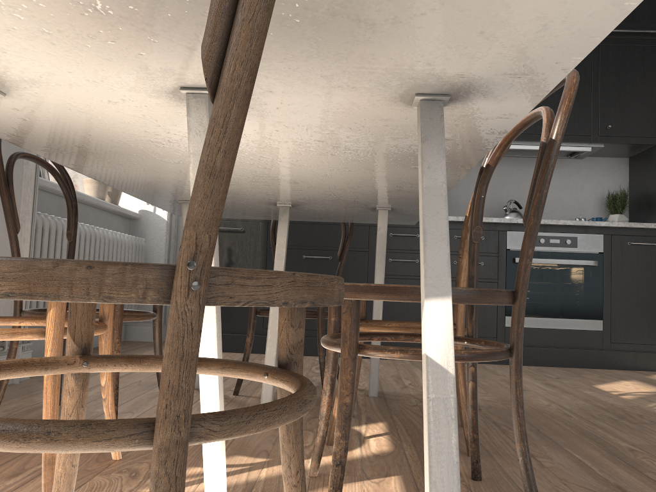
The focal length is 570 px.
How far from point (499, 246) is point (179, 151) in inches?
110

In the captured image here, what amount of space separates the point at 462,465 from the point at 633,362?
8.85ft

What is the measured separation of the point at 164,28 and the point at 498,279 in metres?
3.31

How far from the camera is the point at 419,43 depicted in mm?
715

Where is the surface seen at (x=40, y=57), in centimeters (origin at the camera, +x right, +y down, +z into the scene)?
(-41, -28, 81)

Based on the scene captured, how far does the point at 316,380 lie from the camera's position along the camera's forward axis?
2.72 metres

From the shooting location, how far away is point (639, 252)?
368 cm

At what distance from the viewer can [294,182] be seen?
5.54 ft

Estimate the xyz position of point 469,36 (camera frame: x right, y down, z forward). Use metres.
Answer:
(0.17, -0.26, 0.69)

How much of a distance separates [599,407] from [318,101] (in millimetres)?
1999

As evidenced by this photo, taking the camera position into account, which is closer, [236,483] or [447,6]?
[447,6]

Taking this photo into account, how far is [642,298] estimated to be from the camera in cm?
366

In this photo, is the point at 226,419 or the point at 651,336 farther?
the point at 651,336

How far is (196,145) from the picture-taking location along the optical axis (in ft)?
3.08

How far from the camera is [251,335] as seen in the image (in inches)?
90.6

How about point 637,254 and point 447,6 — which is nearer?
point 447,6

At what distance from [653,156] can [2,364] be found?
14.2ft

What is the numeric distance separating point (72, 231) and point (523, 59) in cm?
169

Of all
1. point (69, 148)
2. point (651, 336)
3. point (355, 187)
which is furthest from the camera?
point (651, 336)

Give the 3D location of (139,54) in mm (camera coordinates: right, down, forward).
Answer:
(-260, -271, 785)

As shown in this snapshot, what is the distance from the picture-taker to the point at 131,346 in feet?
12.7

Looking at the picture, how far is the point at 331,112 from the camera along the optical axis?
3.30 ft

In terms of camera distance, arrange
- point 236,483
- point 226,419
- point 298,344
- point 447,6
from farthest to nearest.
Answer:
point 236,483 > point 298,344 > point 447,6 > point 226,419
